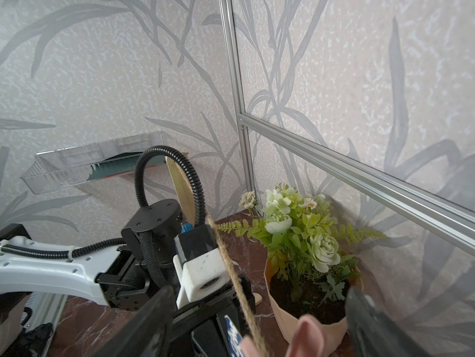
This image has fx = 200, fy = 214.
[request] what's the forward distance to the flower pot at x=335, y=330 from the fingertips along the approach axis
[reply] 0.146 meters
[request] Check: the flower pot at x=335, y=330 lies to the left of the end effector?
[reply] No
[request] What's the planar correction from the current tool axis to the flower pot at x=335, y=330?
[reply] 0.135 meters right, then 0.295 meters down
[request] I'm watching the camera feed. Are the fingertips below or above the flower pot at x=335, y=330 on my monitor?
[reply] Above
